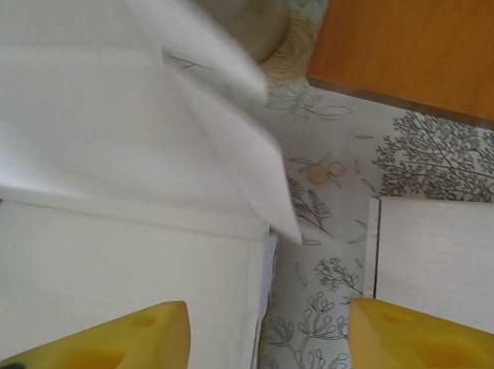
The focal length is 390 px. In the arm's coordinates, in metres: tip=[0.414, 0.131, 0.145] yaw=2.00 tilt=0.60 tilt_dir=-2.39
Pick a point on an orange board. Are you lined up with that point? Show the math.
Orange board: at (449, 24)
Spot straight below the gripper: (316, 260)
Offset right in the image ~ 0.074 m
Offset up in the image ~ 0.120 m
Image right, in the arm's axes = (cos(yaw), sin(yaw)) = (cos(2.00), sin(2.00)) = (-0.416, 0.909)
Image up, in the arm's axes = (-sin(yaw), cos(yaw)) = (-0.909, -0.416)
Move = offset right * image right + offset up * image up = 0.074 * (-0.416, 0.909) + 0.120 * (-0.909, -0.416) = (-0.140, 0.017) m
Goal = tip + move = (0.414, 0.131) + (-0.140, 0.017) = (0.274, 0.148) m
Distance to move = sqrt((-0.140)**2 + 0.017**2) = 0.141 m
Lined up (within 0.02 m)? 0.141 >= 0.02, so no
